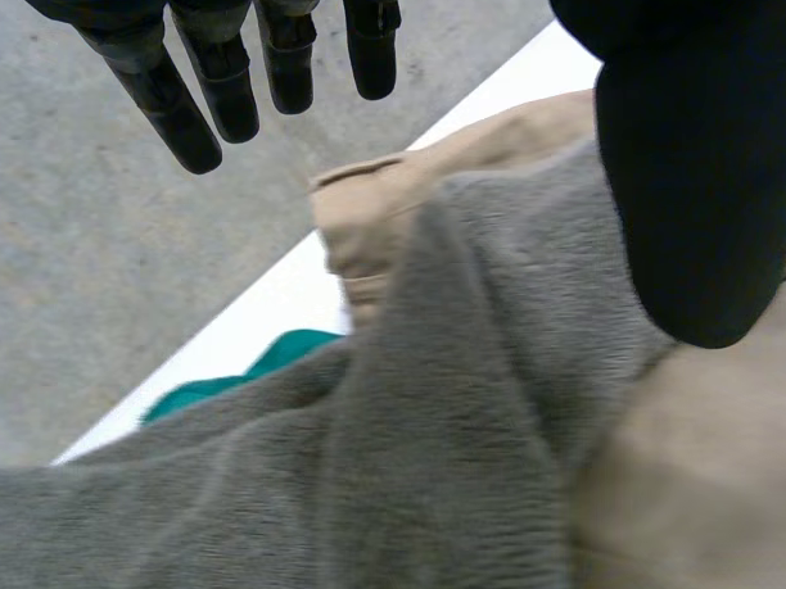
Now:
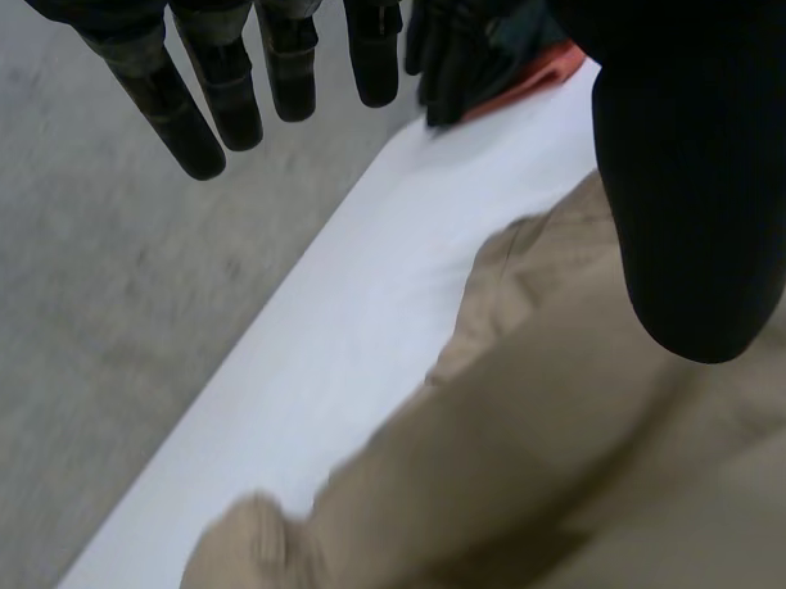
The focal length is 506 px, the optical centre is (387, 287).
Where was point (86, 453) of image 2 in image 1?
[255, 211]
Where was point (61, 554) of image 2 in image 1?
[222, 292]
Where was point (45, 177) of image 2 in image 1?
out of view
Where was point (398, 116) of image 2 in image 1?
out of view
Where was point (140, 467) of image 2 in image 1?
[296, 240]
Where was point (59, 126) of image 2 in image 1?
out of view
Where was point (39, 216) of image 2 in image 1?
out of view
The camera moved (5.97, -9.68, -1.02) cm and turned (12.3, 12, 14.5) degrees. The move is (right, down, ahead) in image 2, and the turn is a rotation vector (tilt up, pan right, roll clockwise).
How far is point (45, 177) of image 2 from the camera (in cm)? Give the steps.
Same point in image 1: out of view, so can't triangulate
Depth by eye ≈ 57.8 cm
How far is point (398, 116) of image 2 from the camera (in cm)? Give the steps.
Same point in image 1: out of view, so can't triangulate
Depth by eye ≈ 100.8 cm
